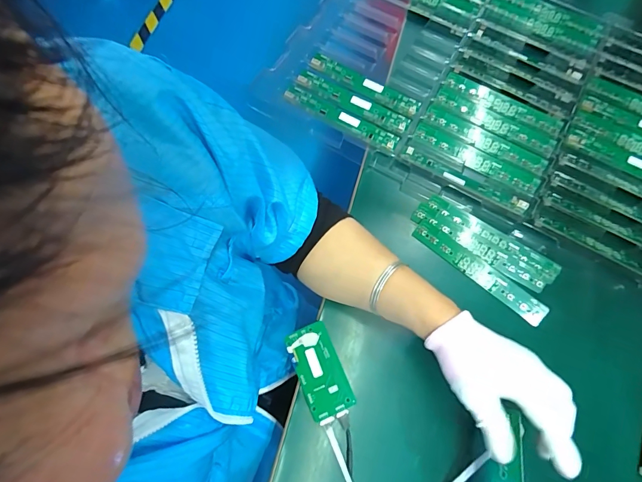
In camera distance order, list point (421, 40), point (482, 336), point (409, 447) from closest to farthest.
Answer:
1. point (482, 336)
2. point (409, 447)
3. point (421, 40)

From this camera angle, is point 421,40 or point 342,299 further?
point 421,40

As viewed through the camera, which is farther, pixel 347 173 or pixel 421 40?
pixel 421 40

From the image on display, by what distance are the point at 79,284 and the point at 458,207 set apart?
0.436 metres

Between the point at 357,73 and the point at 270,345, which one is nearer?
the point at 270,345

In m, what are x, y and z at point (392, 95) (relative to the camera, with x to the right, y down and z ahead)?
(0.104, -0.212, 0.543)

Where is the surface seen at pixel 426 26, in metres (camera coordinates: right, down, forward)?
(0.170, -0.345, 0.600)

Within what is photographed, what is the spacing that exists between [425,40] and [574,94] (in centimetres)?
23.7

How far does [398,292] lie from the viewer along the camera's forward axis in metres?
0.385

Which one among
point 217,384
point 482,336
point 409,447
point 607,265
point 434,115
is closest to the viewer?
point 217,384

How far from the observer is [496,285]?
17.75 inches

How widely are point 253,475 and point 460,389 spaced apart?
314 millimetres

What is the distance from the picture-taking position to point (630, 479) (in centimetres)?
38.3

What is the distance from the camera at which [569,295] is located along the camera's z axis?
44.9 cm

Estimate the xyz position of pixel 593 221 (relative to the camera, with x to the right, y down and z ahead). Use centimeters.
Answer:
(35.3, -2.5, 48.3)

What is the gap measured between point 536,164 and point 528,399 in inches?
12.70

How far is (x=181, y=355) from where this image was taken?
0.784 ft

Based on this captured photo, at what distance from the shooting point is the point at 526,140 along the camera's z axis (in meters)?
0.524

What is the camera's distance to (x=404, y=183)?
19.58 inches

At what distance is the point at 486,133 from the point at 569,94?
0.520 ft

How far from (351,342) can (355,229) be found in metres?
0.129

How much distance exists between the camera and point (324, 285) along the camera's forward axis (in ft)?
1.365

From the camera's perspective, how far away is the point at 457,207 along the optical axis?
0.481m
